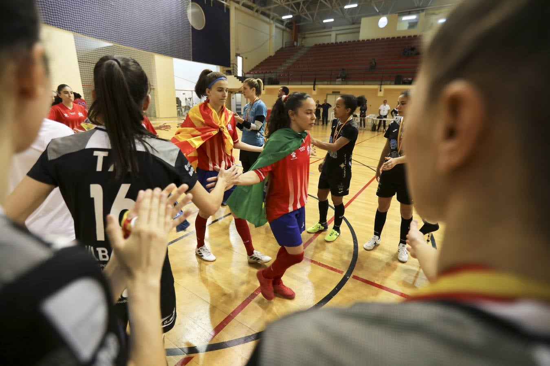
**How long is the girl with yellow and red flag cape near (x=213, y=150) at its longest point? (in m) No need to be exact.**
Approximately 1.8m.

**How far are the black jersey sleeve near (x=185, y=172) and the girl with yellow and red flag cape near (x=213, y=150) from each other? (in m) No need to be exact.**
~1.5m

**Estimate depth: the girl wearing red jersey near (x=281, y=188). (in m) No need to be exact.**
Depth: 2.3m.

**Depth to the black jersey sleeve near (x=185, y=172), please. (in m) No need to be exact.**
Depth: 1.5m.

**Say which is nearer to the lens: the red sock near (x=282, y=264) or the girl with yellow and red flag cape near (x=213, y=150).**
The red sock is closest.

